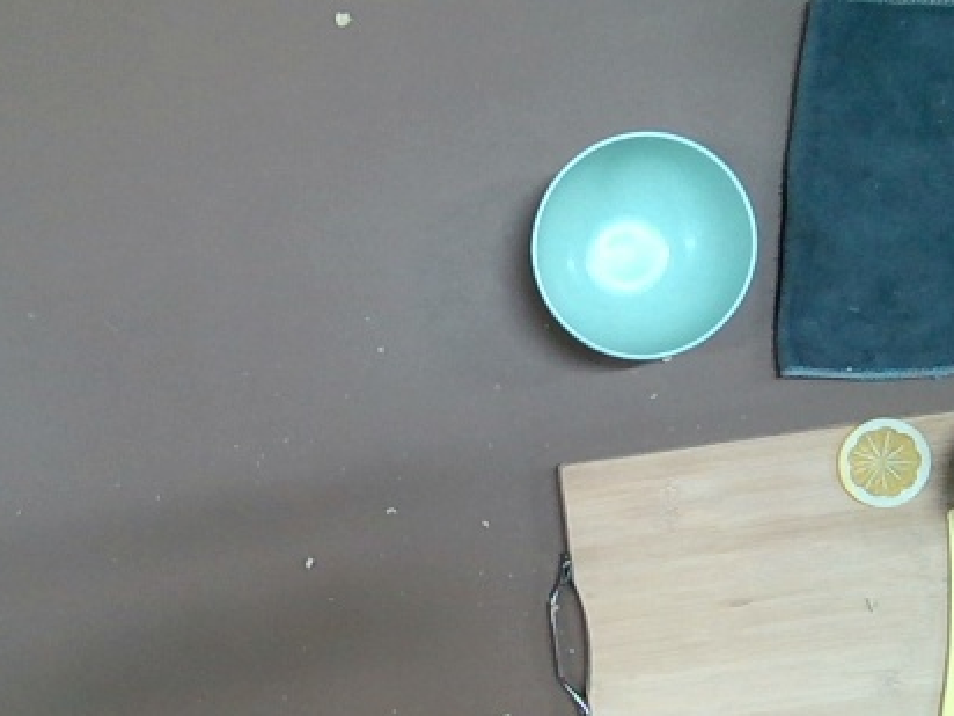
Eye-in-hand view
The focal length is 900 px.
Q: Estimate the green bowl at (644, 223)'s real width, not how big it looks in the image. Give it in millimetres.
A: Something like 132 millimetres.
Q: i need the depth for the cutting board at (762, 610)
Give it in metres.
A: The camera is 0.590 metres from the cutting board at (762, 610).
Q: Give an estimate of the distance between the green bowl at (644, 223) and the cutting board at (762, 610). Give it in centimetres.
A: About 26.5 centimetres apart.
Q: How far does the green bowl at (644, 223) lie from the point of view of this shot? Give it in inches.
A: Approximately 22.4 inches.
